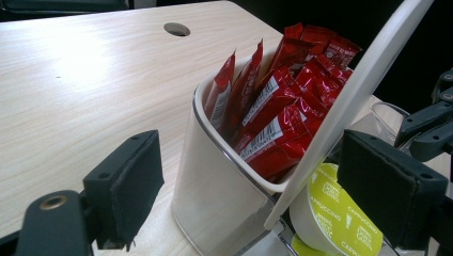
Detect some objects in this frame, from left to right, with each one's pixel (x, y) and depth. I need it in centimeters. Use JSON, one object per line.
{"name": "red foil packet", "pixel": [215, 104], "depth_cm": 11.1}
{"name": "red foil packet", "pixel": [239, 100], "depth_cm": 13.9}
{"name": "red foil packet", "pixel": [277, 94], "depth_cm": 12.6}
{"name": "red foil packet", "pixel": [285, 140], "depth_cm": 10.8}
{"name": "red foil packet", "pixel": [291, 51], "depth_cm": 16.1}
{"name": "red foil packet", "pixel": [295, 32], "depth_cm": 16.7}
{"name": "red foil packet", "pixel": [313, 112], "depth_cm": 12.5}
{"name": "red foil packet", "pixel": [319, 37], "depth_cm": 18.1}
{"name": "red foil packet", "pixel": [319, 77], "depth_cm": 15.7}
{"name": "red foil packet", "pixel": [341, 50], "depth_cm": 18.6}

